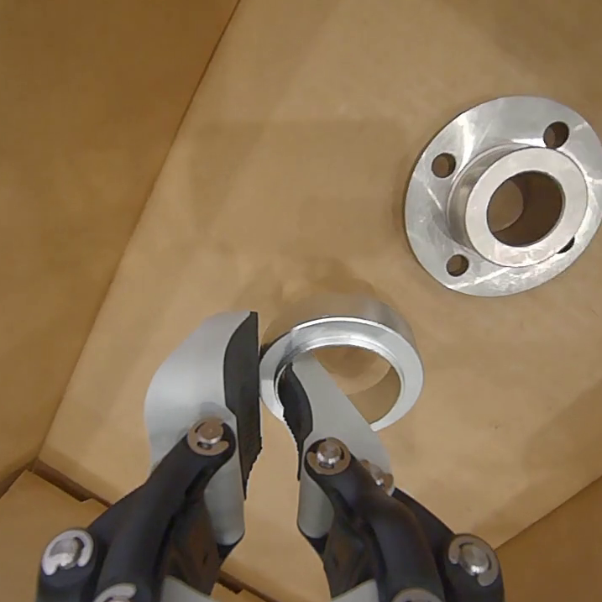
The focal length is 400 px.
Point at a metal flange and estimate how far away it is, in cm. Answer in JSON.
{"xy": [501, 175], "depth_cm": 9.8}
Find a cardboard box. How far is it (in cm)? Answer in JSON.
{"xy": [23, 126], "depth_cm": 9.1}
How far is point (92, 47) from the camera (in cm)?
9.0
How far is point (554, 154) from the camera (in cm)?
9.4
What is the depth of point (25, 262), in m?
0.118
